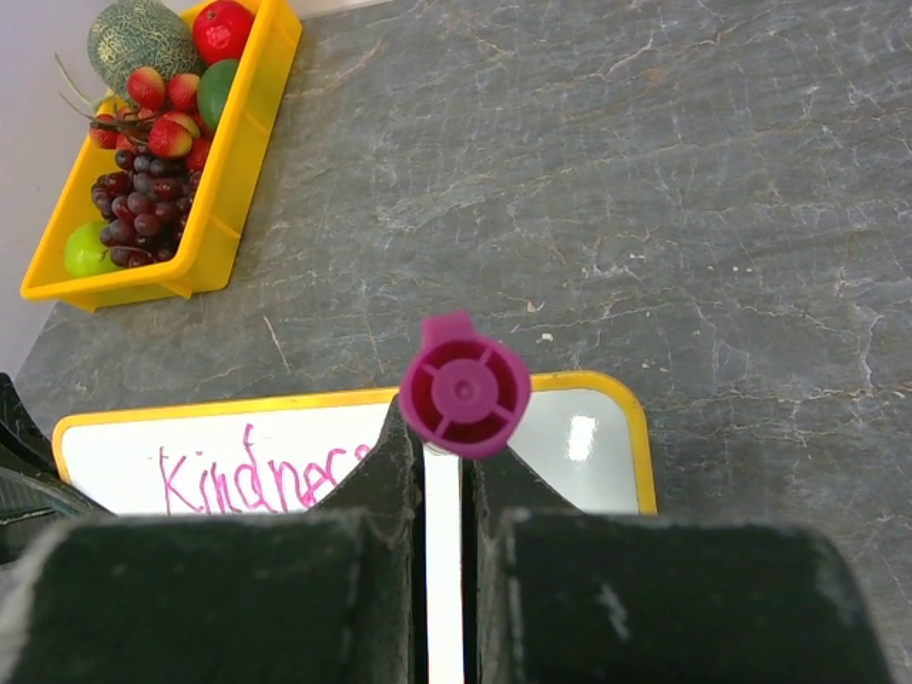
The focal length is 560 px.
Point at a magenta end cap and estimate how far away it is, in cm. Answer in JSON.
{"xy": [466, 385], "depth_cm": 8.2}
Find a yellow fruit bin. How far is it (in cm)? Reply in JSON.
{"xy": [201, 267], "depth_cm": 48.9}
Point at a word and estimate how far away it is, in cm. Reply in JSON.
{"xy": [254, 488], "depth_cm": 25.4}
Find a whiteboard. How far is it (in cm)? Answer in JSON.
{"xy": [261, 455], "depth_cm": 24.9}
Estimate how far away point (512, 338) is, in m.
0.368
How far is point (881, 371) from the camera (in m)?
0.272
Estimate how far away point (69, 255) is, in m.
0.535
